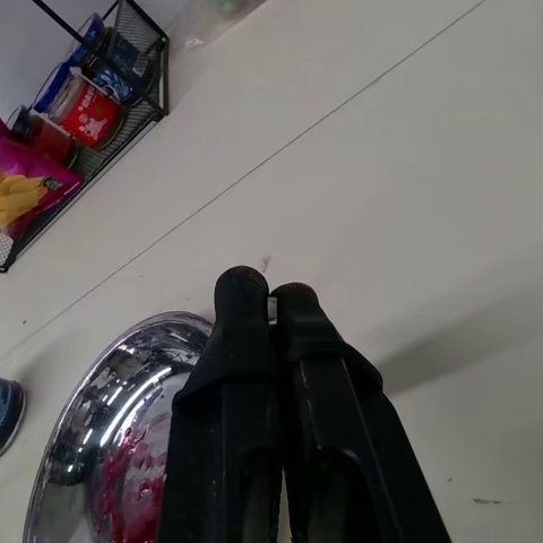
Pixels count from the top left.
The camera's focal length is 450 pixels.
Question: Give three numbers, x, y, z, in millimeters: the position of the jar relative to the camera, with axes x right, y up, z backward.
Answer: (-151, 173, -450)

